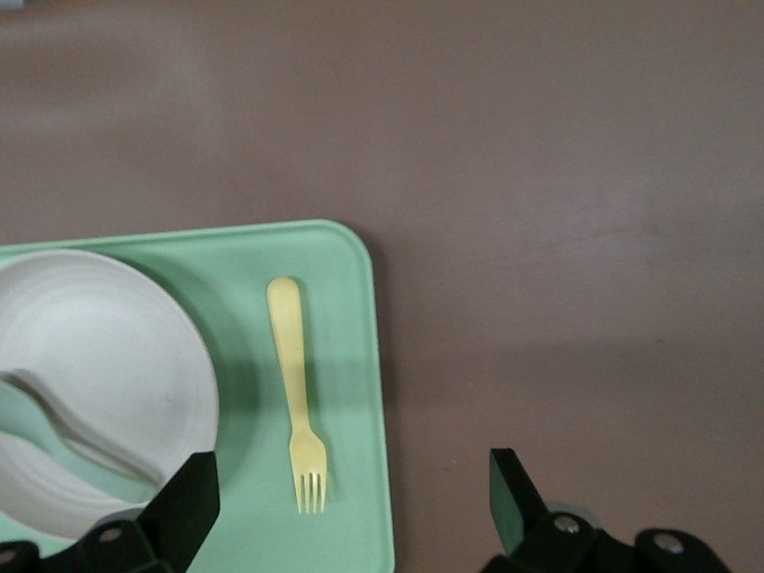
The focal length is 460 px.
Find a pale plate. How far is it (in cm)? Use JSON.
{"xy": [96, 358], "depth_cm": 31.6}
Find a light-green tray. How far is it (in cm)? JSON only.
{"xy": [358, 358], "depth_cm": 30.4}
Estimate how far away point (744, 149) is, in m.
0.277
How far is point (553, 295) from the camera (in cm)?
29.4
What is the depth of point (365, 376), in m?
0.305
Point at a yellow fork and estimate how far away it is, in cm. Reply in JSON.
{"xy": [300, 400], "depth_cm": 30.7}
